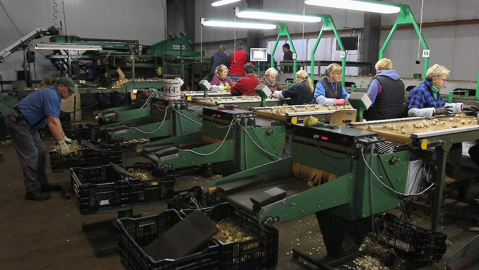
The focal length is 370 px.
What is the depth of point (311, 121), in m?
2.76
